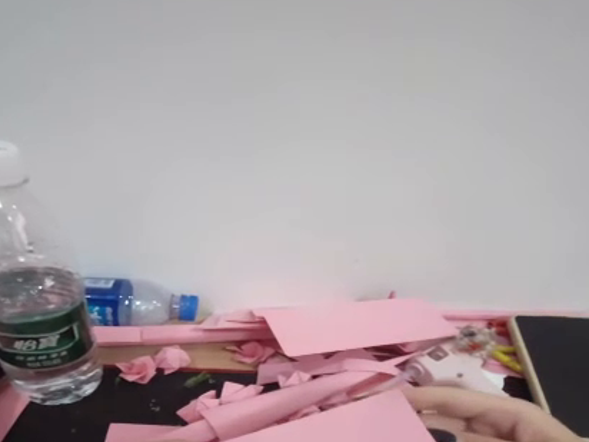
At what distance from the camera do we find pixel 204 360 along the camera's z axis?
1.180 feet

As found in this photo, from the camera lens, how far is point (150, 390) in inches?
12.13

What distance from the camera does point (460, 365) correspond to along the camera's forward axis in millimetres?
344

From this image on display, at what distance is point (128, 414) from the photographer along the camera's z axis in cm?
28.1

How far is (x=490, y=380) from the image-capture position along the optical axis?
337mm

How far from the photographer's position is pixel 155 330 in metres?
0.35

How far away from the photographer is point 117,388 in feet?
1.01

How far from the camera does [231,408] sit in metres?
0.27
